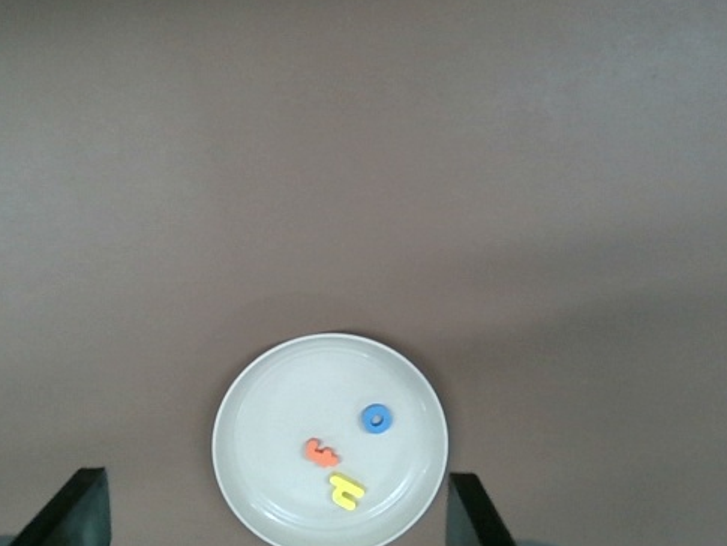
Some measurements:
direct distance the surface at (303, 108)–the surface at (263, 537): 36.5 centimetres
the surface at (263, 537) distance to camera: 49.2 centimetres
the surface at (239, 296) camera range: 48.7 centimetres
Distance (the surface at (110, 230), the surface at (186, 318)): 9.8 centimetres
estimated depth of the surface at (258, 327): 49.2 centimetres
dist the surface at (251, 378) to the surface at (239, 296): 7.0 centimetres
